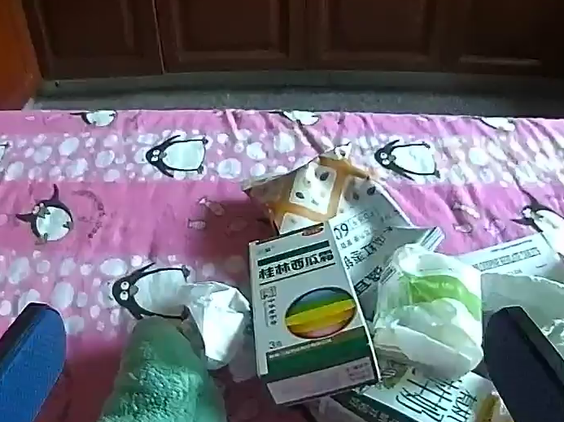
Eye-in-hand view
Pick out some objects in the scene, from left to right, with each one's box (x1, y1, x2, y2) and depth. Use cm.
crumpled white tissue: [180, 281, 251, 371], 23.0 cm
green white carton: [249, 223, 381, 404], 21.3 cm
crumpled white plastic bag: [372, 245, 483, 381], 22.7 cm

